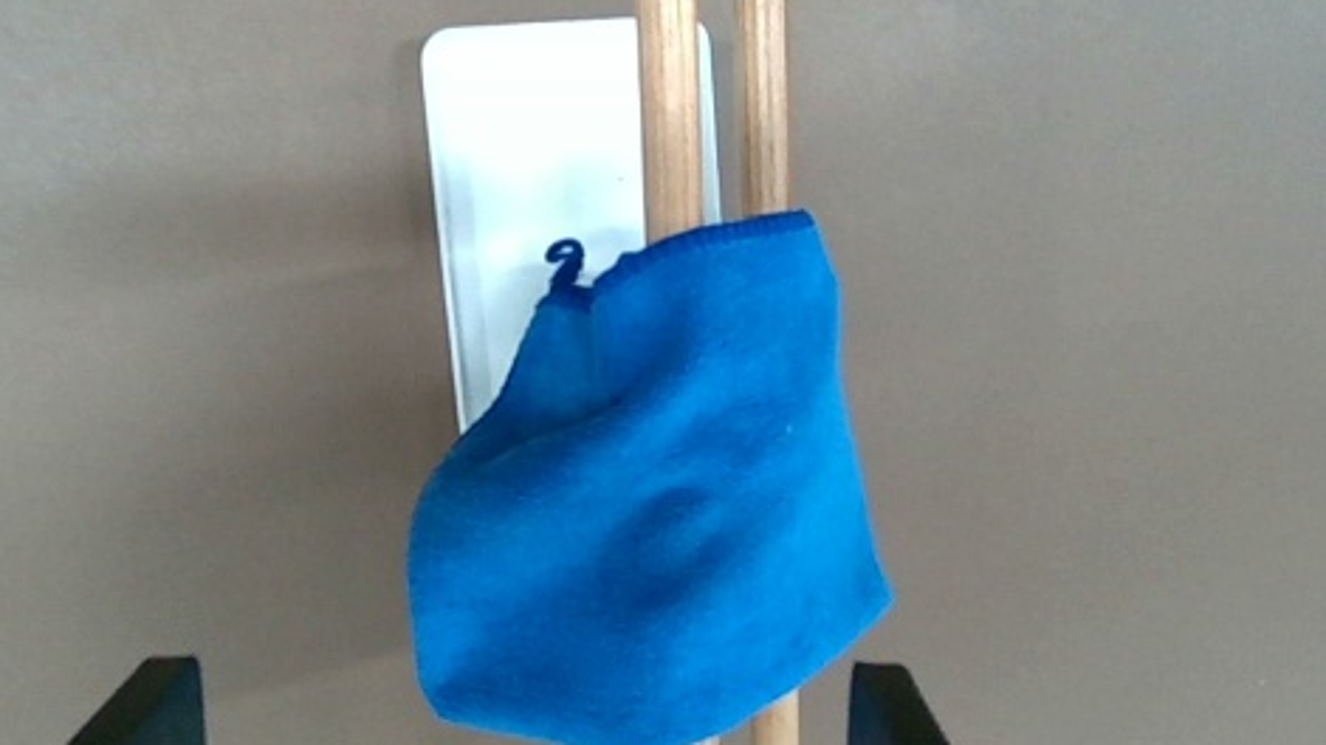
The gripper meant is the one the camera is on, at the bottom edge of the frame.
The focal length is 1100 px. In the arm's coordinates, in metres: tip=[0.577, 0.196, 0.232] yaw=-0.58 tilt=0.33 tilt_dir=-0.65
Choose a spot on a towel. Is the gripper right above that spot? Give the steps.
Towel: pixel (647, 543)
Going straight down, the gripper lands at: (351, 425)
Offset right in the picture ≈ 0.059 m
Offset up in the picture ≈ -0.008 m
Picture right, in the arm's axes = (cos(yaw), sin(yaw)) = (cos(-0.58), sin(-0.58)) = (0.836, -0.548)
Picture up, in the arm's axes = (-sin(yaw), cos(yaw)) = (0.548, 0.836)
Move = offset right × picture right + offset up × picture up = 0.059 × (0.836, -0.548) + (-0.008) × (0.548, 0.836) = (0.045, -0.039) m
Goal = tip + move = (0.577, 0.196) + (0.045, -0.039) = (0.622, 0.157) m
Length of the move = √(0.045² + (-0.039)²) = 0.060 m
Lined up (within 0.02 m)? 0.060 ≥ 0.02, so no
